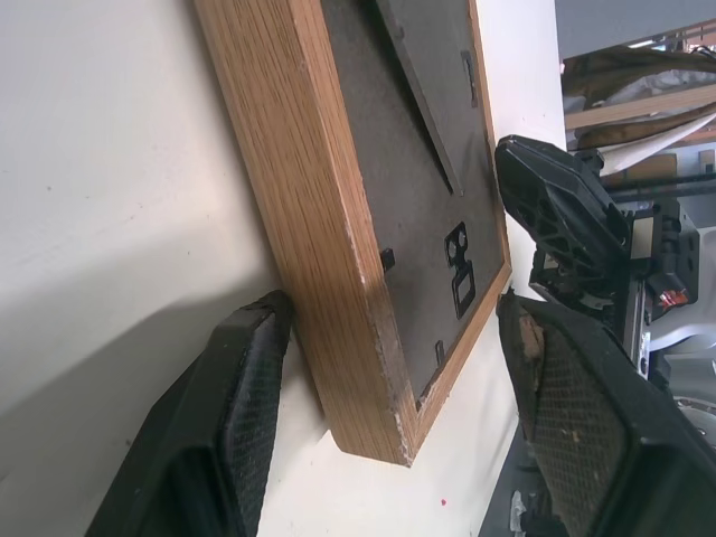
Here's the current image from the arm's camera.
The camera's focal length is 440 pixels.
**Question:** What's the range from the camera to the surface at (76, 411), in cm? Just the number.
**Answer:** 7.0

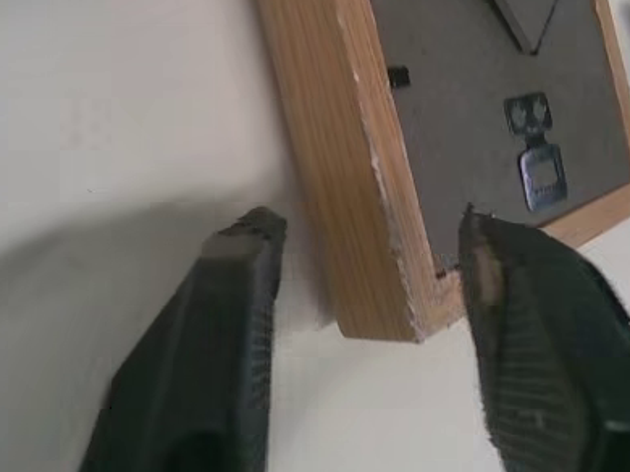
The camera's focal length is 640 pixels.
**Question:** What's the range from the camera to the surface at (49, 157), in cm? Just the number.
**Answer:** 9.6

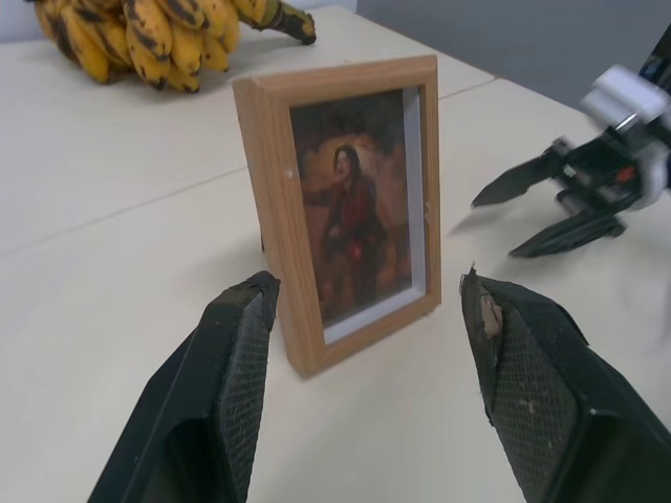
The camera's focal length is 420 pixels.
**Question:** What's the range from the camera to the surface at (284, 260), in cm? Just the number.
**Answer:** 20.1

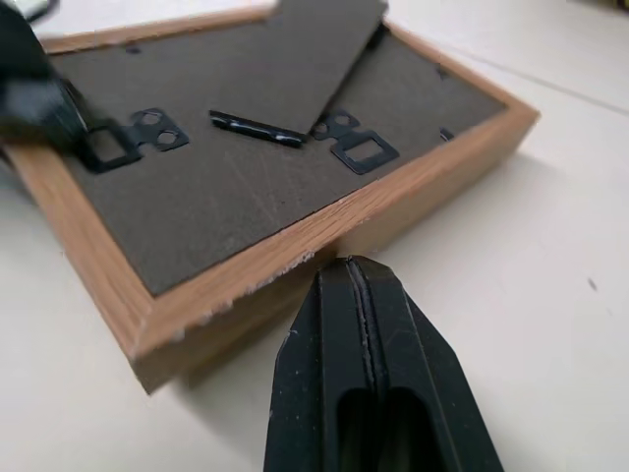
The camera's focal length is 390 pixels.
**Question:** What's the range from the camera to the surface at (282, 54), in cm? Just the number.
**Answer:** 14.6

